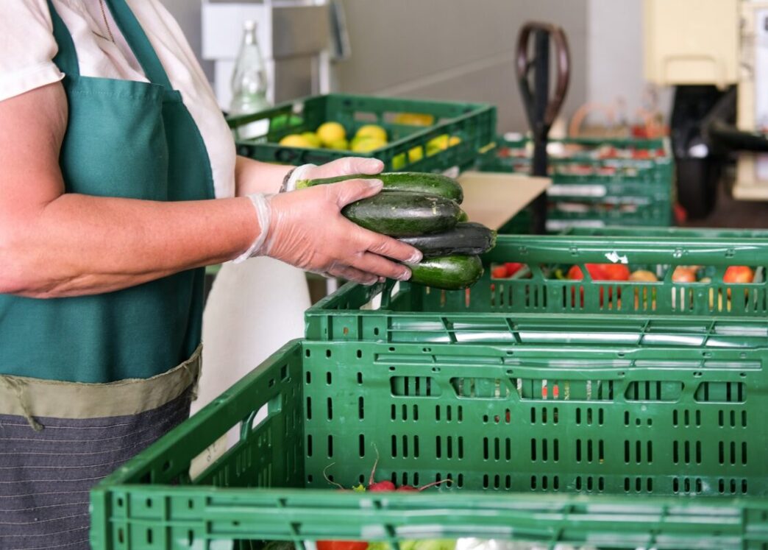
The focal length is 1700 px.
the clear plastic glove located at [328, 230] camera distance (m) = 1.99
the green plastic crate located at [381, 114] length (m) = 0.50
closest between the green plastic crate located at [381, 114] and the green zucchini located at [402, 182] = green zucchini
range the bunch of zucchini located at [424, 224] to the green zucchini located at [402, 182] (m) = 0.08
